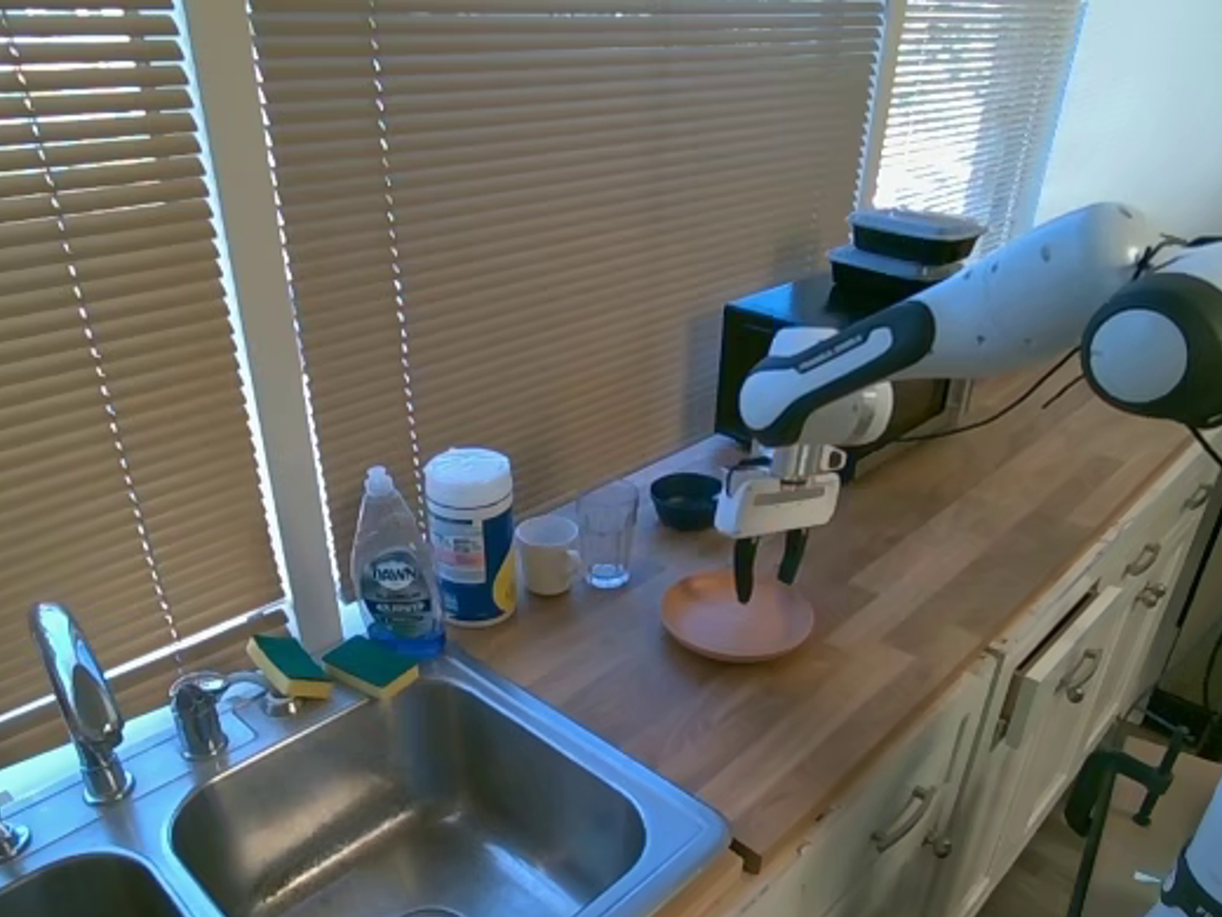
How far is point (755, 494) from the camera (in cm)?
114.3
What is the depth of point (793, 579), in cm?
124.9
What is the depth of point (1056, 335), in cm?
79.9
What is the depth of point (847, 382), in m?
0.923
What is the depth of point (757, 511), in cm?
115.1
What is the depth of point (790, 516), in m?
1.192
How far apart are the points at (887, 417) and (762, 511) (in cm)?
18.6
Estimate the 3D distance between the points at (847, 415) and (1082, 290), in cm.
29.1
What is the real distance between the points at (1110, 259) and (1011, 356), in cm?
11.7
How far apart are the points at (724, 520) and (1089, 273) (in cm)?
48.0
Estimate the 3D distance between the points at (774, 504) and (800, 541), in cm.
9.5
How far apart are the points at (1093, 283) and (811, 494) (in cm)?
48.5
